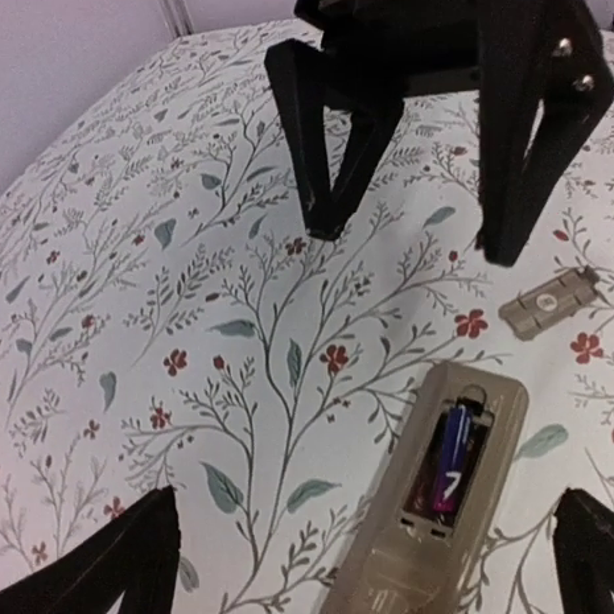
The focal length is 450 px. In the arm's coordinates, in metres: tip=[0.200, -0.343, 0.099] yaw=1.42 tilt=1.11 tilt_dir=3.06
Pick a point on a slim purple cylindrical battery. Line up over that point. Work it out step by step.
Slim purple cylindrical battery: at (457, 425)
Going straight down, the gripper lands at: (395, 548)
Offset right in the picture ≈ 0.026 m
Offset up in the picture ≈ 0.047 m
Picture right, in the arm's axes = (cos(yaw), sin(yaw)) = (cos(1.42), sin(1.42)) = (0.150, 0.989)
Picture up, in the arm's axes = (-sin(yaw), cos(yaw)) = (-0.989, 0.150)
Move = offset right · picture right + offset up · picture up = 0.026 · (0.150, 0.989) + 0.047 · (-0.989, 0.150) = (-0.043, 0.033) m
Goal = tip + move = (0.200, -0.343) + (-0.043, 0.033) = (0.157, -0.310) m
Distance to move = √((-0.043)² + 0.033²) = 0.054 m
Lined up to begin with (within 0.02 m)? 0.054 ≥ 0.02, so no
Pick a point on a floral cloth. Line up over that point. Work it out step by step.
Floral cloth: at (152, 330)
Going straight down, the gripper lands at: (395, 548)
Offset right in the picture ≈ -0.150 m
Offset up in the picture ≈ 0.125 m
Picture right, in the arm's axes = (cos(yaw), sin(yaw)) = (cos(1.42), sin(1.42)) = (0.150, 0.989)
Picture up, in the arm's axes = (-sin(yaw), cos(yaw)) = (-0.989, 0.150)
Move = offset right · picture right + offset up · picture up = -0.150 · (0.150, 0.989) + 0.125 · (-0.989, 0.150) = (-0.146, -0.130) m
Goal = tip + move = (0.200, -0.343) + (-0.146, -0.130) = (0.054, -0.473) m
Distance to move = √((-0.146)² + (-0.130)²) = 0.195 m
Lined up to begin with (within 0.02 m)? 0.195 ≥ 0.02, so no
